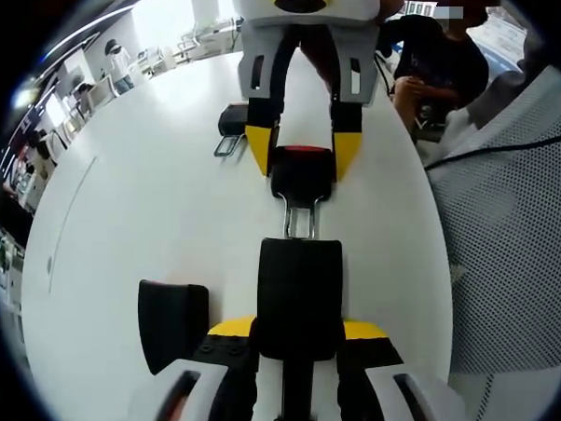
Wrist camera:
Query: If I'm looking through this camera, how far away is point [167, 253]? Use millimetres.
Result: 151 mm
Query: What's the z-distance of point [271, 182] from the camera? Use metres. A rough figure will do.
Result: 0.16 m
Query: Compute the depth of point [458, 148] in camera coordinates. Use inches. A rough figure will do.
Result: 5 in
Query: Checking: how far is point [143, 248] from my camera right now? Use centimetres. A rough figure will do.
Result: 16 cm
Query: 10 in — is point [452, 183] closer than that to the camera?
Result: Yes
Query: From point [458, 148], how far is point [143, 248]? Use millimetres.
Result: 338 mm
